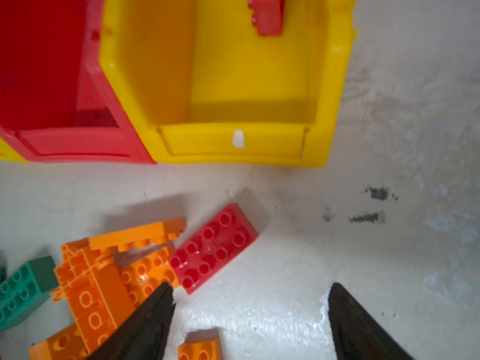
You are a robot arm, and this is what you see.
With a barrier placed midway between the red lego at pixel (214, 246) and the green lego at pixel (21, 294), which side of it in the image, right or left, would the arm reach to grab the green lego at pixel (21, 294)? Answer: left
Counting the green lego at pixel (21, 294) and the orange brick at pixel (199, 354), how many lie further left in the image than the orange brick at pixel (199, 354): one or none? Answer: one
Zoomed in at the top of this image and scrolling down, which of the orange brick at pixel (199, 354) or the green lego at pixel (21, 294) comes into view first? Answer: the green lego
